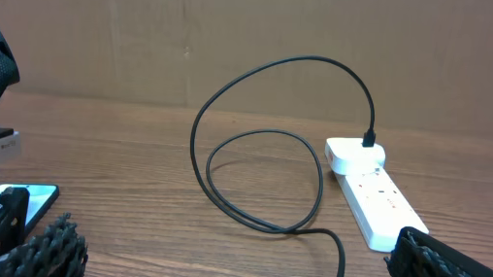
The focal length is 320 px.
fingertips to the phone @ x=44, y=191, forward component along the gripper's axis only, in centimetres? Roughly 23.1 cm.
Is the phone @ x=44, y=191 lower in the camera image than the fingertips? No.
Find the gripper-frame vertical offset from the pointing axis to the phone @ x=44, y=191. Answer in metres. You'd move 0.154 m down.
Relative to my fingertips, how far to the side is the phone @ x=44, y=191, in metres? Roughly 0.237 m left.
